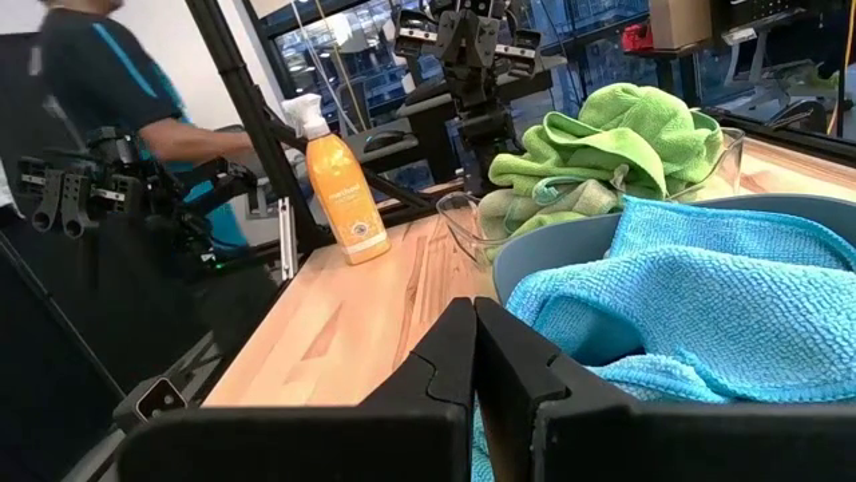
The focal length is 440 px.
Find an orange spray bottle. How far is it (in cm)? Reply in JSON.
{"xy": [337, 178], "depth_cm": 62.8}
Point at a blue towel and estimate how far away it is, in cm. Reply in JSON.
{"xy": [717, 293], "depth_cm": 15.5}
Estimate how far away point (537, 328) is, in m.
0.18
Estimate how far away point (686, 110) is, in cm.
38.2
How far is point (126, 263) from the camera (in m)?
2.29
